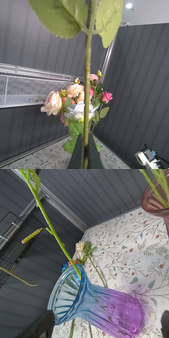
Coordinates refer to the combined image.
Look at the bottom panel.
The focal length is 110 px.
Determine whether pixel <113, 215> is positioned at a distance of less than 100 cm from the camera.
Yes
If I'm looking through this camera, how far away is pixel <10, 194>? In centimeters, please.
73.8 cm from the camera.
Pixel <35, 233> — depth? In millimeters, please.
It's about 639 mm away.
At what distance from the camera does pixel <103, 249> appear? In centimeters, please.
Maybe 58.8 cm.
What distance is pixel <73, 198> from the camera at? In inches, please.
30.2 in.
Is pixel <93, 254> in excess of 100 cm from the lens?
No
